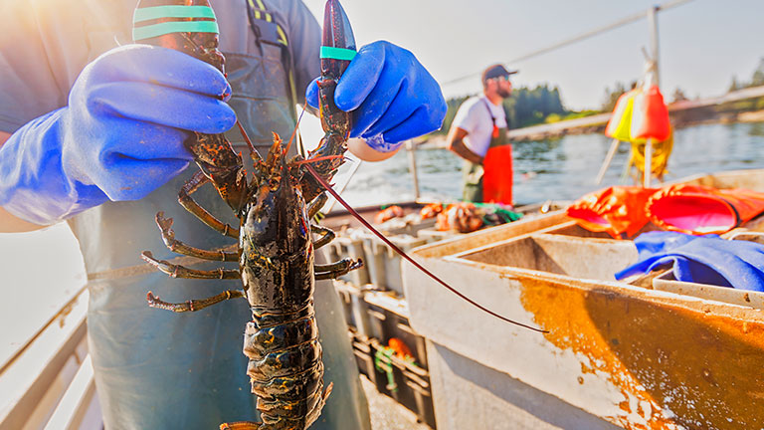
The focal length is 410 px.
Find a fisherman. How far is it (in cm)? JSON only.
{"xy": [485, 140], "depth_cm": 221.8}
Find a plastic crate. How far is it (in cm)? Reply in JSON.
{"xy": [404, 382], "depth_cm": 127.4}
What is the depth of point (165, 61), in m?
0.469
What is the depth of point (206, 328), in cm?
66.5
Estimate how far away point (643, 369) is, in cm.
55.5
